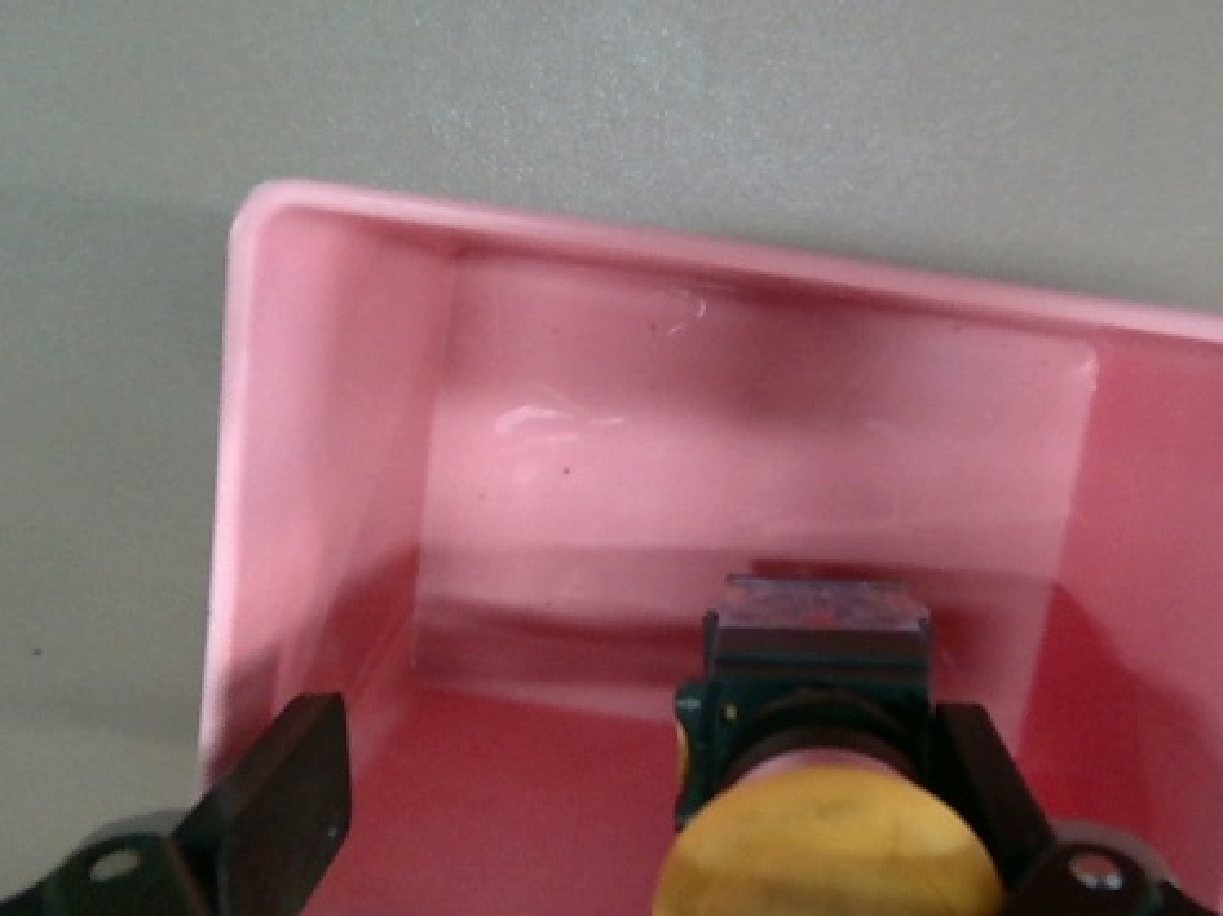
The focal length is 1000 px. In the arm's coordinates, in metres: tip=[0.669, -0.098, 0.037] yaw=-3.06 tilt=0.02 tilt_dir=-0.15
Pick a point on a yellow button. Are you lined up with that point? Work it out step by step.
Yellow button: pixel (823, 878)
Going straight down, the gripper lands at: (663, 635)
Offset right in the image ≈ 0.024 m
Offset up in the image ≈ 0.006 m, ignoring height (the point only appears below the landing spot because of the viewpoint)
Image right, in the arm's axes = (cos(yaw), sin(yaw)) = (cos(-3.06), sin(-3.06)) = (-0.997, -0.082)
Image up, in the arm's axes = (-sin(yaw), cos(yaw)) = (0.082, -0.997)
Move = offset right × image right + offset up × image up = 0.024 × (-0.997, -0.082) + 0.006 × (0.082, -0.997) = (-0.023, -0.008) m
Target = tip + move = (0.669, -0.098) + (-0.023, -0.008) = (0.646, -0.106) m
Distance to move = √((-0.023)² + (-0.008)²) = 0.024 m
Lined up (within 0.02 m)? 0.024 ≥ 0.02, so no
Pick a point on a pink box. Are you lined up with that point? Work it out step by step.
Pink box: pixel (321, 490)
Going straight down, the gripper lands at: (663, 635)
Offset right in the image ≈ -0.048 m
Offset up in the image ≈ 0.042 m
Image right, in the arm's axes = (cos(yaw), sin(yaw)) = (cos(-3.06), sin(-3.06)) = (-0.997, -0.082)
Image up, in the arm's axes = (-sin(yaw), cos(yaw)) = (0.082, -0.997)
Move = offset right × image right + offset up × image up = -0.048 × (-0.997, -0.082) + 0.042 × (0.082, -0.997) = (0.051, -0.038) m
Target = tip + move = (0.669, -0.098) + (0.051, -0.038) = (0.720, -0.136) m
Distance to move = √(0.051² + (-0.038)²) = 0.064 m
Lined up (within 0.02 m)? 0.064 ≥ 0.02, so no
